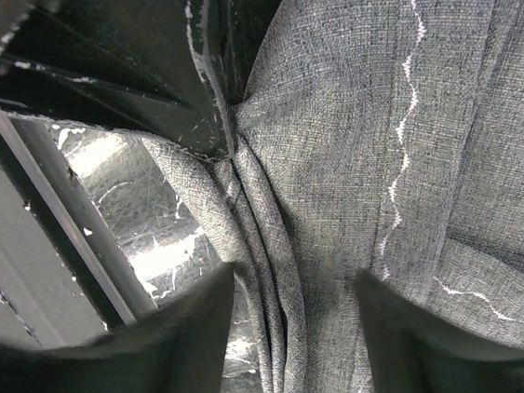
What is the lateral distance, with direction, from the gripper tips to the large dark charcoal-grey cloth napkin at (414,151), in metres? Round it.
right: 0.05 metres
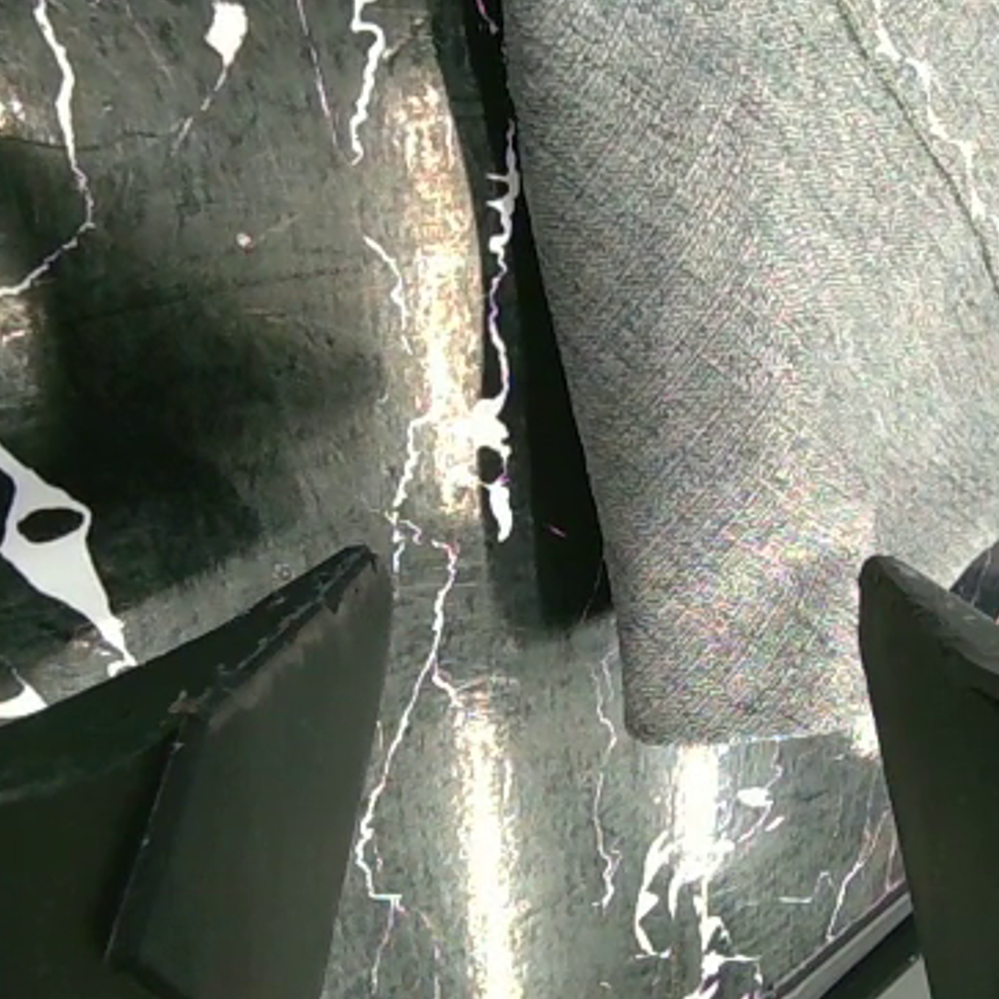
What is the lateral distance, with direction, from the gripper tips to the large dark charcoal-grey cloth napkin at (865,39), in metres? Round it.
right: 0.04 metres
